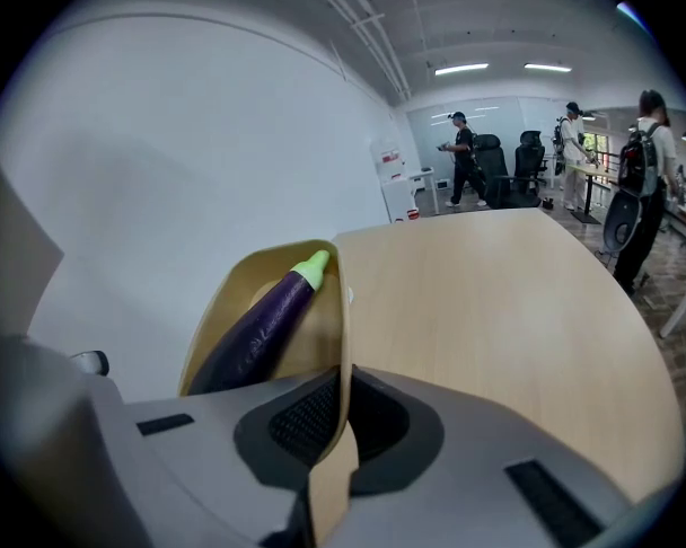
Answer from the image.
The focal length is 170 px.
What depth does the camera see the spot at (252, 189) at? 1.8 feet.
What depth does the camera see the spot at (429, 149) at? 11.7 feet.
What depth does the camera see the spot at (349, 139) at? 3.8 feet.
What depth does the camera see the spot at (404, 196) at? 5.4 feet.
What depth does the camera see the spot at (393, 214) at? 5.9 feet.
What depth does the camera see the spot at (374, 273) at? 1.6 feet.
Give me the range from the camera to the spot at (370, 212). 4.6 feet.
